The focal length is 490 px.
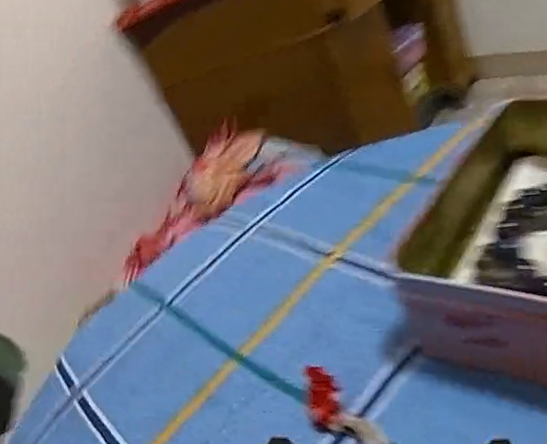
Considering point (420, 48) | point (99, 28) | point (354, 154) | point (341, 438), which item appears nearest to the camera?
point (341, 438)

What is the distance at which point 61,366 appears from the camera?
0.308 meters

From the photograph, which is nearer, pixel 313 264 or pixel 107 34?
pixel 313 264

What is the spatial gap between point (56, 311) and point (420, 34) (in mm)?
1399

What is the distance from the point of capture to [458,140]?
12.62 inches

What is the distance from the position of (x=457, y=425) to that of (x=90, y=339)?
25.1 cm

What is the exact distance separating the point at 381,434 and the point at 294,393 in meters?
0.051

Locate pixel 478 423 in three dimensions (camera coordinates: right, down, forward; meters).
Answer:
(0.074, 0.073, 0.156)

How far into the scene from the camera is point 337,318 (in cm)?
23.5

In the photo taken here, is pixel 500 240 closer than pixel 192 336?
Yes

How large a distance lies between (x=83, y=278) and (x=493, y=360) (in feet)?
3.884

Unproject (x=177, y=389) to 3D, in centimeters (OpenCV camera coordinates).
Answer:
(-5.3, 8.4, 24.2)

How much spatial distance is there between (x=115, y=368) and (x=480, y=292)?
218mm

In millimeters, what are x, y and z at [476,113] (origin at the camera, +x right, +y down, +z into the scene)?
(752, -447, 1746)

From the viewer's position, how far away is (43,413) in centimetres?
27.5

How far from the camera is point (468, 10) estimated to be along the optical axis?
1.887 m

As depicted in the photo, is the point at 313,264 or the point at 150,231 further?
the point at 150,231

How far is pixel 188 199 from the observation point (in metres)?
1.280

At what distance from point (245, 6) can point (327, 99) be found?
0.306 m

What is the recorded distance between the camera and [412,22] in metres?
1.656

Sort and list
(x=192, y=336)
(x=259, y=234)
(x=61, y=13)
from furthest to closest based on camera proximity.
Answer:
(x=61, y=13)
(x=259, y=234)
(x=192, y=336)

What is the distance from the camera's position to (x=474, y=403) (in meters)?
0.164

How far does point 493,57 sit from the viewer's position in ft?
6.386
